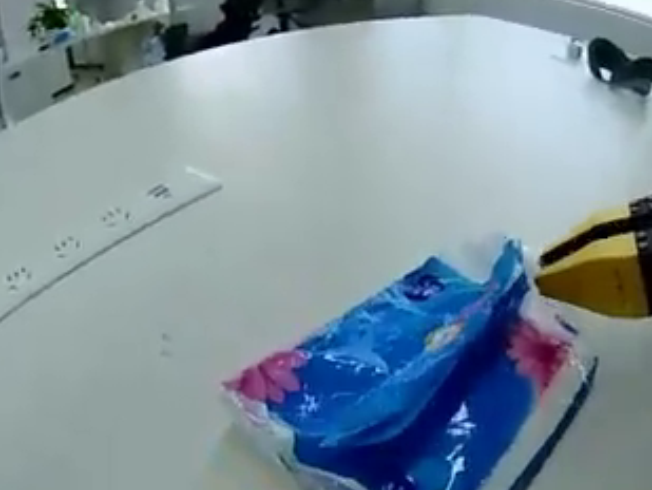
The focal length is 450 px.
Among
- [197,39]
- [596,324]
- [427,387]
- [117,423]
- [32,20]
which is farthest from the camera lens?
[32,20]

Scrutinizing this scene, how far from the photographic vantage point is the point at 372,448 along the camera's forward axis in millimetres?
125

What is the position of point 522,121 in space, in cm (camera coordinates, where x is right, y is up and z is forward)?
(21.1, 14.3, 44.7)

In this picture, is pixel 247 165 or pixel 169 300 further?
pixel 247 165

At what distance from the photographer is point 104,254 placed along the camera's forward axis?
0.267 m

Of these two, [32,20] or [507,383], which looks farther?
[32,20]

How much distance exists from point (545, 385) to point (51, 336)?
0.248 meters

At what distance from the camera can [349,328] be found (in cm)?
18.8

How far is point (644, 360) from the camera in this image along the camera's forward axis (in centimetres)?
17.9

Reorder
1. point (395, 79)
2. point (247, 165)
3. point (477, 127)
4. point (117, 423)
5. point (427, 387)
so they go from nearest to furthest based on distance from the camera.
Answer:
point (427, 387), point (117, 423), point (247, 165), point (477, 127), point (395, 79)

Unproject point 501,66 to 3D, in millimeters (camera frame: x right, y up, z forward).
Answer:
(291, 316, 684)

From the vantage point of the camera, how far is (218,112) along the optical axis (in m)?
0.480

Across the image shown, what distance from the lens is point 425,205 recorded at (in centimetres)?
29.5

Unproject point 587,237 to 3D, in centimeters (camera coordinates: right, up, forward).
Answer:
(10.7, 0.7, 16.3)

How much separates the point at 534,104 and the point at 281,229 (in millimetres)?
406

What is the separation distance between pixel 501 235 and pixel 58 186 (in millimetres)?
380

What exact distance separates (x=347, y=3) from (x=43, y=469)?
7.847 feet

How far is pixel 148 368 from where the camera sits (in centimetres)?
18.9

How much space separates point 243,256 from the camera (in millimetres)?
255

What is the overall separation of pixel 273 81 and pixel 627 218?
511mm

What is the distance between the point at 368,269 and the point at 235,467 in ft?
0.423

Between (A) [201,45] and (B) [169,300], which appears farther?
(A) [201,45]

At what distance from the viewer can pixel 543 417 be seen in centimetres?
15.2
